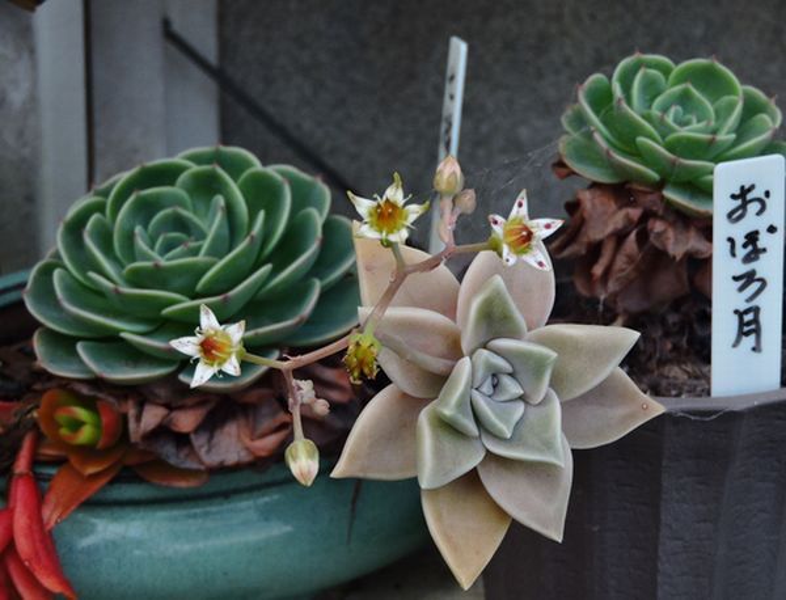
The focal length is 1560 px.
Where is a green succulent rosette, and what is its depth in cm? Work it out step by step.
Pixel: (193, 265)
Edges: (28, 304), (350, 231)
Size in pixels = √((350 − 28)² + (304 − 231)²) = 330 px
True size ≈ 8.9 cm
Distance from the camera = focal length × true size ÷ size in pixels = 1560 × 8.9 ÷ 330 = 42.1 cm
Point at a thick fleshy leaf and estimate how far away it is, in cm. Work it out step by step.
Pixel: (465, 525)
Edges: (455, 481), (476, 578)
Size in pixels = √((476 − 455)² + (578 − 481)²) = 99 px
True size ≈ 2.1 cm
Distance from the camera = focal length × true size ÷ size in pixels = 1560 × 2.1 ÷ 99 = 33.1 cm
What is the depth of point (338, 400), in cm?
41.4
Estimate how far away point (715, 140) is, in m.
0.387
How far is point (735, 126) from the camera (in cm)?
40.0
